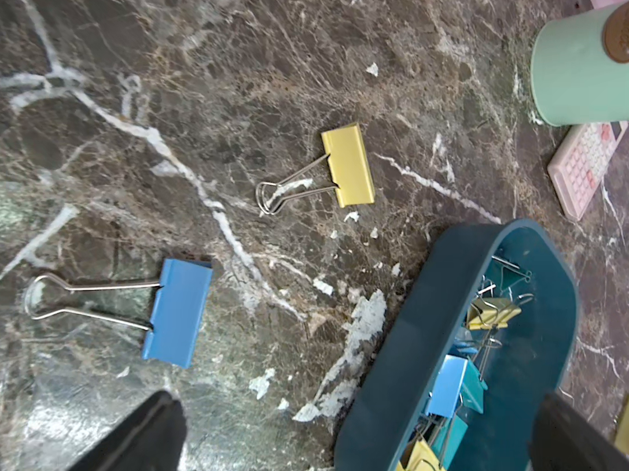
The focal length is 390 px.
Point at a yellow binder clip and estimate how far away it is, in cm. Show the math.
Position in the image: (345, 151)
Endpoints: (256, 187), (367, 162)
Span in pixels = √((367 - 256)² + (187 - 162)²) = 114 px
Actual span ≈ 7.3 cm
Depth = focal length × actual span / span in pixels = 390 × 7.3 / 114 = 25.0 cm
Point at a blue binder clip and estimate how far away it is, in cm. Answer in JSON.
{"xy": [183, 281], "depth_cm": 20.8}
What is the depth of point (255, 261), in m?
0.243
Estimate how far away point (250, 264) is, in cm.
24.1
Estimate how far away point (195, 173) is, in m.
0.219
